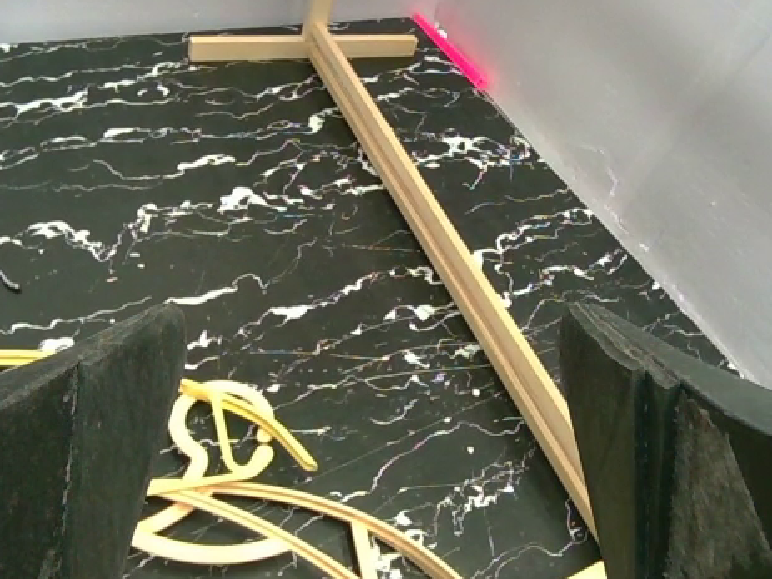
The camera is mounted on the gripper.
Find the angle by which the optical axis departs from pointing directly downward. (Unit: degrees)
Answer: 41
